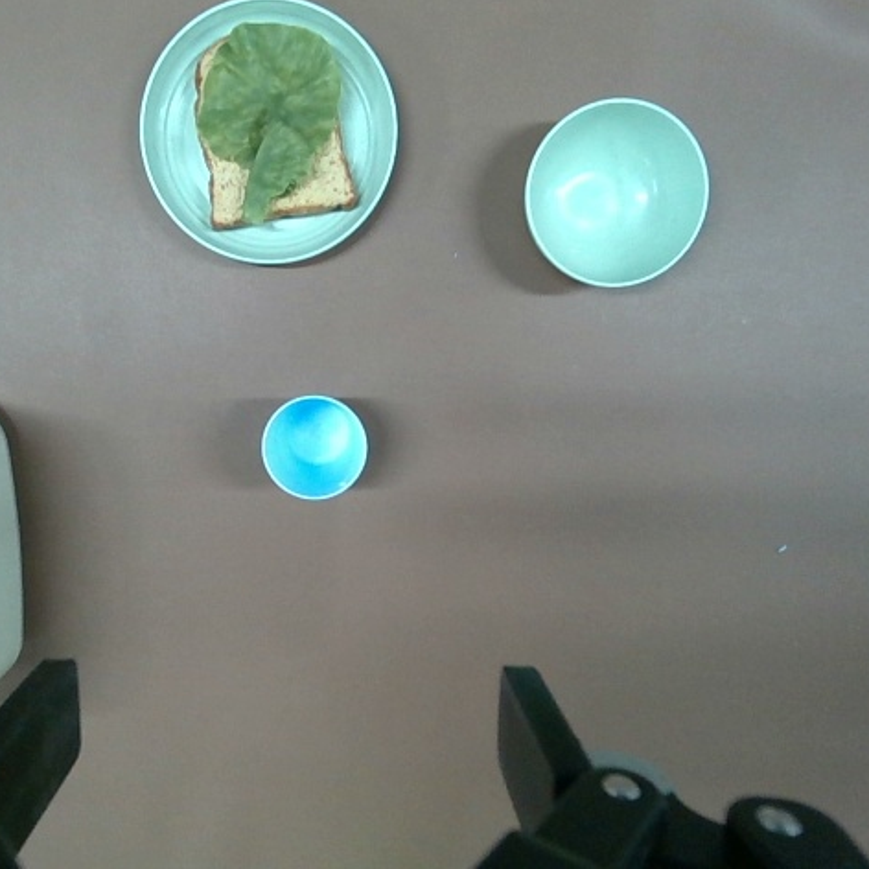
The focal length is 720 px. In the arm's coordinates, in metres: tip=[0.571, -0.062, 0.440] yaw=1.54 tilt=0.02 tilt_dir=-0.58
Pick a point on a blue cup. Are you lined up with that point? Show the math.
Blue cup: pixel (315, 437)
Going straight down, the gripper lands at: (329, 454)
Offset right in the image ≈ -0.010 m
Offset up in the image ≈ 0.015 m
Image right, in the arm's axes = (cos(yaw), sin(yaw)) = (cos(1.54), sin(1.54)) = (0.031, 1.000)
Image up, in the arm's axes = (-sin(yaw), cos(yaw)) = (-1.000, 0.031)
Move = offset right × image right + offset up × image up = -0.010 × (0.031, 1.000) + 0.015 × (-1.000, 0.031) = (-0.015, -0.010) m
New position = tip + move = (0.571, -0.062) + (-0.015, -0.010) = (0.556, -0.072) m
Length of the move = √((-0.015)² + (-0.010)²) = 0.018 m
Lined up (within 0.02 m)? 0.018 < 0.02, so yes
